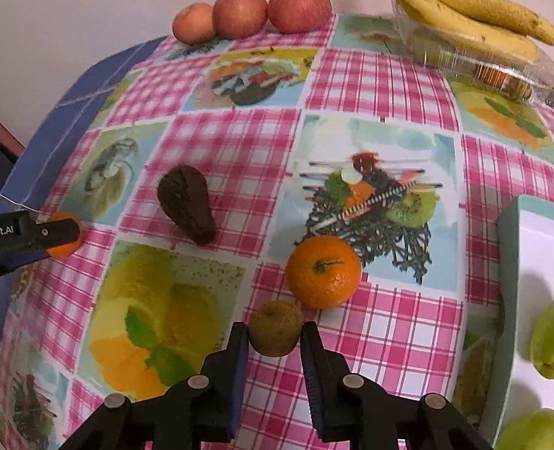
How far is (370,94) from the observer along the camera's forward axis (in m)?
0.199

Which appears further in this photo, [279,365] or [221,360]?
[279,365]

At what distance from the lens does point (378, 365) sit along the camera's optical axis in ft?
0.392

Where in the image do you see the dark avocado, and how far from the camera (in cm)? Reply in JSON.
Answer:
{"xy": [186, 210], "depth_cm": 16.1}

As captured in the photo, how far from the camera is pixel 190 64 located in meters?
0.292

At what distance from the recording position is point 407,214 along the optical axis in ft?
0.502

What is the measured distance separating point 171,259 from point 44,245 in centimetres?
10.6

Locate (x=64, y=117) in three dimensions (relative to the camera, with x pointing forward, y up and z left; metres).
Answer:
(0.358, 0.211, 0.379)

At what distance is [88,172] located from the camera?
0.245 m

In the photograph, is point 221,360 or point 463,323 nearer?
point 221,360

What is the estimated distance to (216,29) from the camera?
0.302 meters

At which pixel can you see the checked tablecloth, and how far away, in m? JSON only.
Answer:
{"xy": [362, 333], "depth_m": 0.129}

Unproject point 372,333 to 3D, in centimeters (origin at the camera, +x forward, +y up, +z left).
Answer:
(12.8, -5.5, -5.0)

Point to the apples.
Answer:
[252, 11]

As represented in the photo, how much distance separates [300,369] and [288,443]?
4.3 cm

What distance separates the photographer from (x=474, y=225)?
0.461 ft

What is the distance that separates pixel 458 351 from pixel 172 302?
17.1 centimetres

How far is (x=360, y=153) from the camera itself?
0.582 ft

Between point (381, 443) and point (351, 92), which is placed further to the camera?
point (351, 92)

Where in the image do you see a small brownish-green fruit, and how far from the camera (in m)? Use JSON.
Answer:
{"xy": [277, 328], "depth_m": 0.101}

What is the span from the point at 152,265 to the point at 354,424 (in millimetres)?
160
